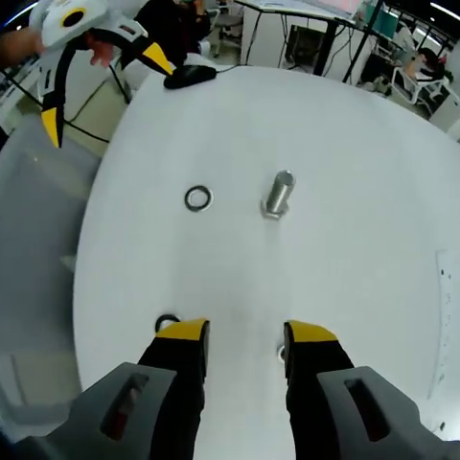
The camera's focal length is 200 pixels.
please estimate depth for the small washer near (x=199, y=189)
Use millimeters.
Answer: 243 mm
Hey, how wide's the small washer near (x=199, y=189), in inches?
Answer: 1.3 in
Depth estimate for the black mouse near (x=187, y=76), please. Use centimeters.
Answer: 30.0 cm
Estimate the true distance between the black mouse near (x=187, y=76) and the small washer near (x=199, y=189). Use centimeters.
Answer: 26.6 cm
